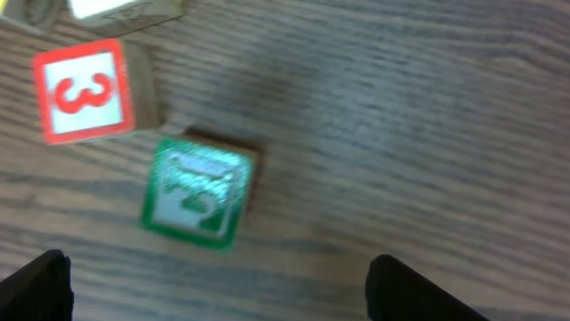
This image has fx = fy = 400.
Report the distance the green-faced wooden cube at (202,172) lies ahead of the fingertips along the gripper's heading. Roughly 32 mm
